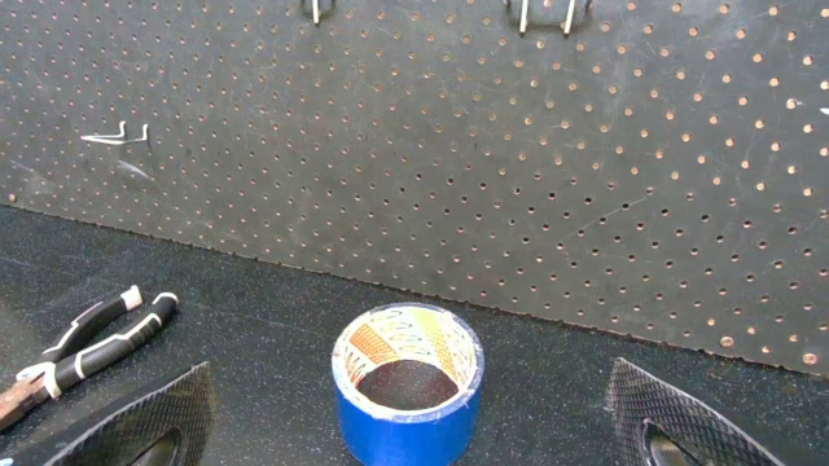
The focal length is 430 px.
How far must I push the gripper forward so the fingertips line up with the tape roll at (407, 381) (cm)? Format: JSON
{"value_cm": 13.6}
